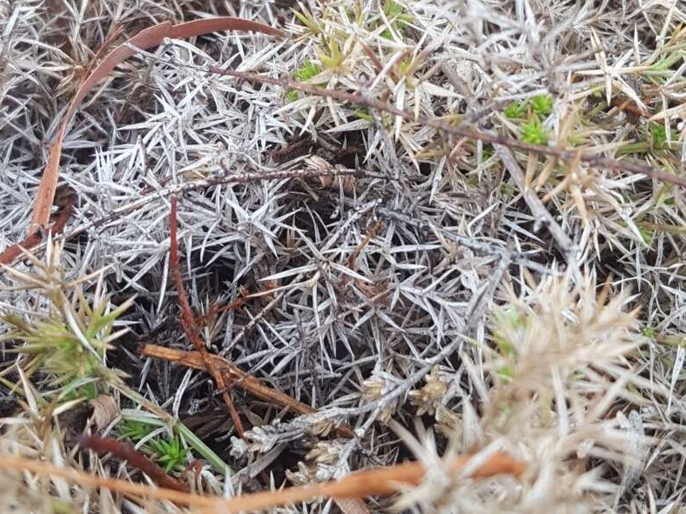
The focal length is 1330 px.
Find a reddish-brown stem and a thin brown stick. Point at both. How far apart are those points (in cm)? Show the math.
Reddish-brown stem: at (196, 332), depth ≈ 25.7 cm
Thin brown stick: at (70, 113), depth ≈ 27.0 cm
Offset in the image plane ≈ 5.0 cm
Depth offset = 27.0 − 25.7 = 1.3 cm
Straight-line distance = √(offset in the image plane² + depth offset²) = √(5.0² + 1.3²) = 5.2 cm
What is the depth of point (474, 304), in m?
0.250
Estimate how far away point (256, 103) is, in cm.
26.8
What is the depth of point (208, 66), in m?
0.272
